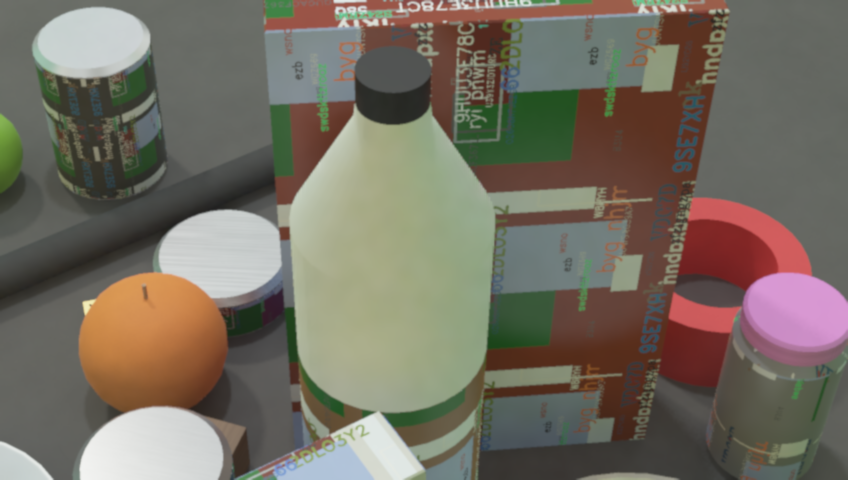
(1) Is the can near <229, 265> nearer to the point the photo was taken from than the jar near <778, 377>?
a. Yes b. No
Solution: b.
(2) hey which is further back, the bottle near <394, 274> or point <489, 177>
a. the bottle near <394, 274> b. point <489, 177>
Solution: b.
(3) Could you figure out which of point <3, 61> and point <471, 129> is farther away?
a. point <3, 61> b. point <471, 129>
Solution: a.
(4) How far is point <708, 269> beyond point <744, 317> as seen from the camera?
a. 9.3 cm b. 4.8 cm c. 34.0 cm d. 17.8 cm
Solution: d.
